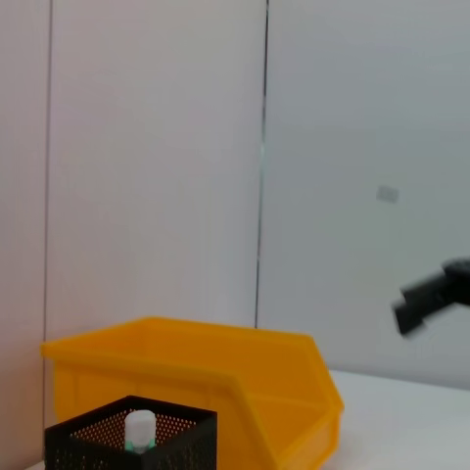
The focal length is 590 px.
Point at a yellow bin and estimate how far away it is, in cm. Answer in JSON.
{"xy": [266, 381], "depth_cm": 54.7}
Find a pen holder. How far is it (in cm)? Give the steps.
Position in the image: (85, 443)
Endpoints: (45, 433), (216, 433)
Size in the image = 216 − 45 = 171 px
Real size ≈ 9.5 cm
Depth = focal length × real size / size in the image = 590 × 9.5 / 171 = 32.8 cm
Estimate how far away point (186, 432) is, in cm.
34.0
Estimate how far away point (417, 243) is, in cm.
82.6
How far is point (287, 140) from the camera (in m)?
0.89
